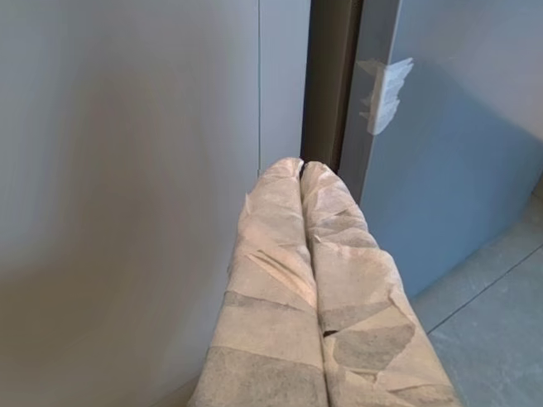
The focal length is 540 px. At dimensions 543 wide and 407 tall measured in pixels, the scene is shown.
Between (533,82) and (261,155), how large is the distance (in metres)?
0.456

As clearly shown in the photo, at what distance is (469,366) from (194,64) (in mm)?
844

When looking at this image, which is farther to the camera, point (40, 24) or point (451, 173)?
point (451, 173)

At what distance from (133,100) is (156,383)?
53.0cm

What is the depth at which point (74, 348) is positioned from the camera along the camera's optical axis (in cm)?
67.2

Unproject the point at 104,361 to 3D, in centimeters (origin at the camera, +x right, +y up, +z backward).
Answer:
(-22.9, -21.4, -72.8)

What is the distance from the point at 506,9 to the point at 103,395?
739mm

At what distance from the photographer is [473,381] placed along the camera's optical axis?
3.427 feet

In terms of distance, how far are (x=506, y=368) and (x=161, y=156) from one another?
84.1cm

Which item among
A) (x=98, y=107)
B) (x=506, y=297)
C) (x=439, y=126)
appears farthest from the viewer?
(x=506, y=297)

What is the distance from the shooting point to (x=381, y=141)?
0.645 meters

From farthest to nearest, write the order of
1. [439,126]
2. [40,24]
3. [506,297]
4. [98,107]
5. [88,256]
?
[506,297] → [439,126] → [88,256] → [98,107] → [40,24]

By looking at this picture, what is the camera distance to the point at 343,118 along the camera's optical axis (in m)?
0.667

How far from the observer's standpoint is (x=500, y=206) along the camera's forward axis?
1120mm

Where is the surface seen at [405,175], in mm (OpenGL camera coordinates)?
(178, 38, -745)

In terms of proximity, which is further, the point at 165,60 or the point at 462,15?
the point at 462,15

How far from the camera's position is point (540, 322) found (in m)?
1.137

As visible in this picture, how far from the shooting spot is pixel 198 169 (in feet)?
1.988

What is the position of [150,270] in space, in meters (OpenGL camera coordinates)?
(-0.152, -0.082, -0.665)

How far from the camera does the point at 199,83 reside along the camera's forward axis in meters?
0.530

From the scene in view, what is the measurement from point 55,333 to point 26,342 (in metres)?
0.033

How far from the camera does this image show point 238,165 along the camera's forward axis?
64.6 cm
